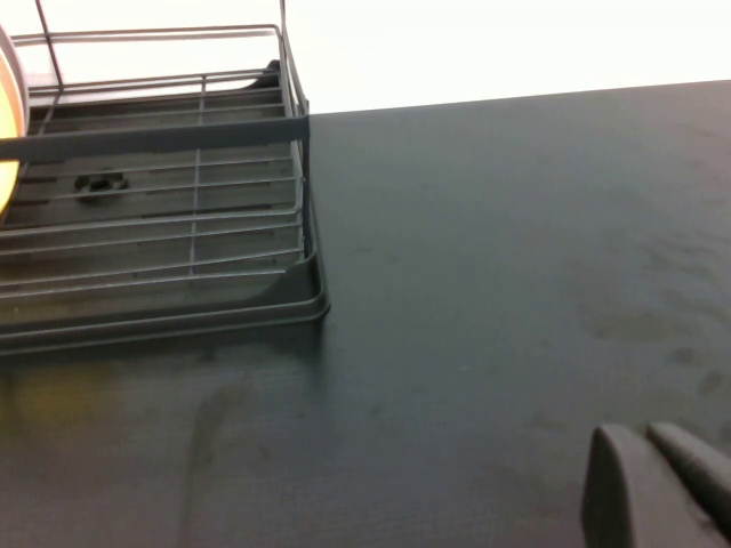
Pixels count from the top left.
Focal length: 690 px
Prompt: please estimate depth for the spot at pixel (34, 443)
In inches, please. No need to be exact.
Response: 14

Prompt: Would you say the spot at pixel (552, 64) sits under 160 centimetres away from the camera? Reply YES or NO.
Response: YES

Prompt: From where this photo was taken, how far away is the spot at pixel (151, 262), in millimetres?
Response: 458

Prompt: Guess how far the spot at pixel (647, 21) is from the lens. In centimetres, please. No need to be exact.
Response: 70

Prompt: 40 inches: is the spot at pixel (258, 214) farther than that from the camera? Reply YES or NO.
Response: NO

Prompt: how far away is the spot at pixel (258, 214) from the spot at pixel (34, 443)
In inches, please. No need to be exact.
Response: 8

